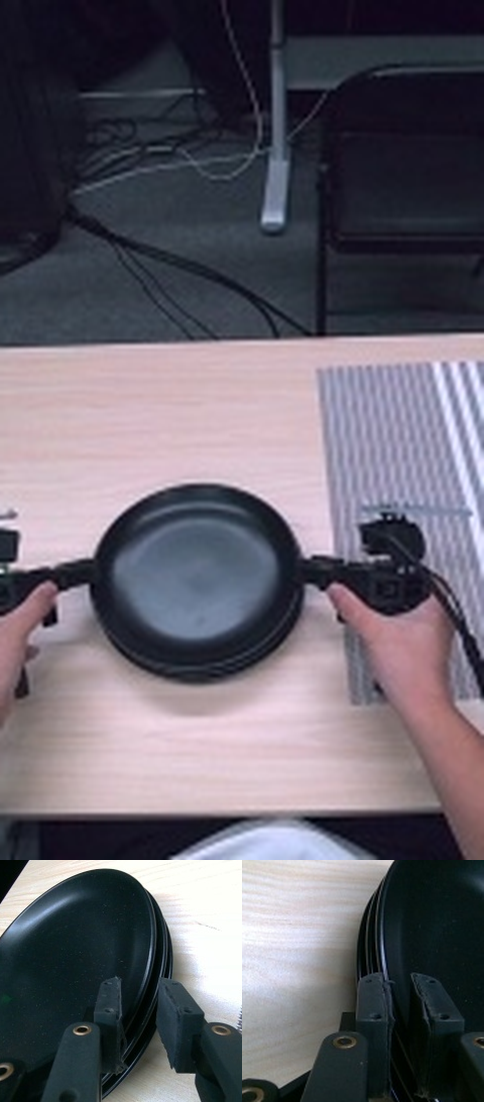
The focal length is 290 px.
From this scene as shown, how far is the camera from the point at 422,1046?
80 mm

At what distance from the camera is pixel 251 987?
0.436ft

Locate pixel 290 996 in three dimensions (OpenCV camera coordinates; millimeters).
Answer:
(-35, 8, 141)

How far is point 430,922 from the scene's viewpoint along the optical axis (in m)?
0.184

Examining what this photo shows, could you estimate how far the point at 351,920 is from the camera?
0.181m

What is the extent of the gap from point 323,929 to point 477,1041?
0.118 m

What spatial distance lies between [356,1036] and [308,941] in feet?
0.316

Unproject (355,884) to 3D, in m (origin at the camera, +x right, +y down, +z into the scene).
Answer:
(-0.005, -0.066, 0.197)

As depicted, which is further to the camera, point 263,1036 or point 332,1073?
point 263,1036

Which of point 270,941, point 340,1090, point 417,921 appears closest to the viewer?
point 340,1090

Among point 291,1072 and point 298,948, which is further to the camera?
point 298,948

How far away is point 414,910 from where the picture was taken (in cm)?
17.7

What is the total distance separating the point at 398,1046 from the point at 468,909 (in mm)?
151

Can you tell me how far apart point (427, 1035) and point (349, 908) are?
127mm

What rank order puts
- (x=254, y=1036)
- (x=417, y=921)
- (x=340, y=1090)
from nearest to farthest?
(x=340, y=1090) < (x=254, y=1036) < (x=417, y=921)

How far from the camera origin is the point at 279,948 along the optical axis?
148mm

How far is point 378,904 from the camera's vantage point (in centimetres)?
13.9

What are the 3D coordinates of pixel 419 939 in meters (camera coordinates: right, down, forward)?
(0.035, -0.025, 0.174)

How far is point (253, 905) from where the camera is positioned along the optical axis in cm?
15.0

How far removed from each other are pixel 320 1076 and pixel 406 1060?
40mm

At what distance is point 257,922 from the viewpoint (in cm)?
14.7

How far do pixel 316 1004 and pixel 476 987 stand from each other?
110 mm

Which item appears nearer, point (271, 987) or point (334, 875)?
point (271, 987)
